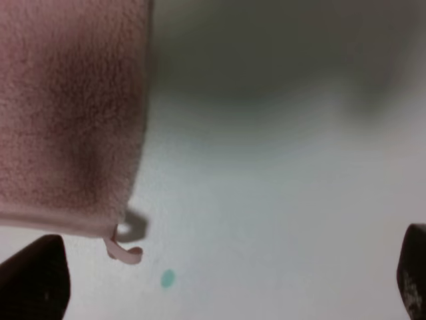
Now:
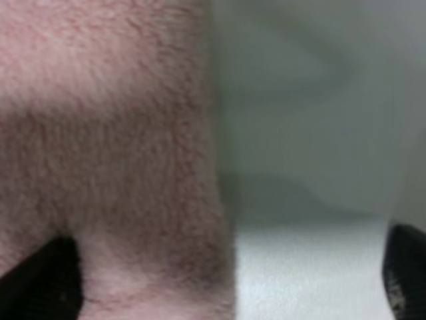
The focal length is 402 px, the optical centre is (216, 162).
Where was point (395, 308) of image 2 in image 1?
on the gripper
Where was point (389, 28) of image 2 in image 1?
out of view
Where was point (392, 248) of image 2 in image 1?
on the gripper
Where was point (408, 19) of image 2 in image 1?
out of view
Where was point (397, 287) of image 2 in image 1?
on the gripper
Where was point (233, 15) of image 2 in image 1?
out of view
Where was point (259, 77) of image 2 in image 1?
out of view
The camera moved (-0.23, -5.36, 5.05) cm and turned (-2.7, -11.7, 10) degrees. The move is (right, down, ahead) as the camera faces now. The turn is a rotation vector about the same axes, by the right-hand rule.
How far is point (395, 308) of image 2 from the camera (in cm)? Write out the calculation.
Match in image 1: it moves with the camera, so can't triangulate
Estimated depth ~ 11.6 cm
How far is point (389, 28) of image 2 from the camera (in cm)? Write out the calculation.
Match in image 1: out of view, so can't triangulate
Estimated depth ~ 9.8 cm
